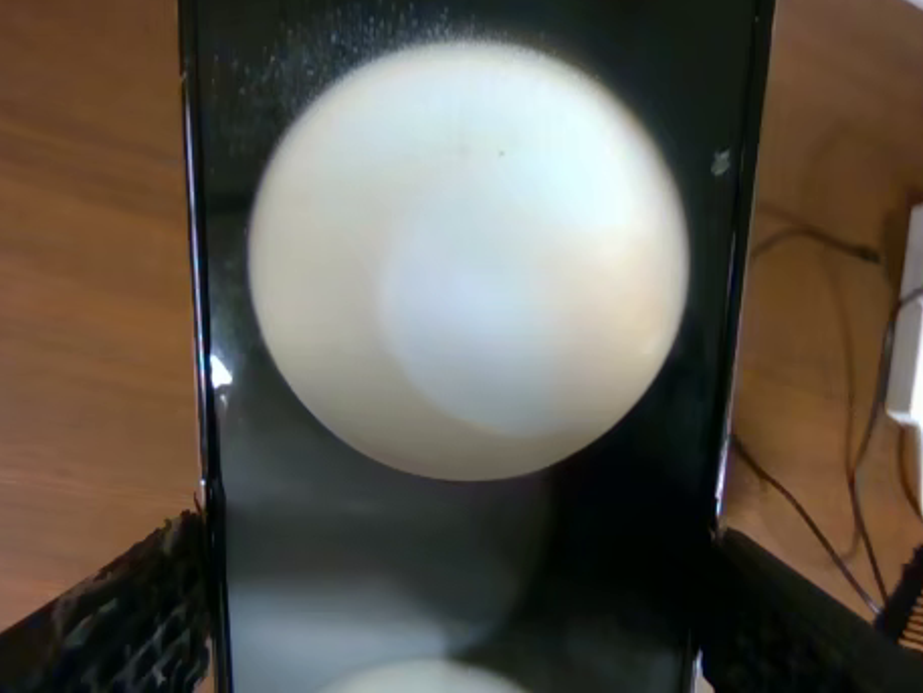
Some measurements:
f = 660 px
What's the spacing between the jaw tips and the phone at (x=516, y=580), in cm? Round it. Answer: Approximately 1 cm.
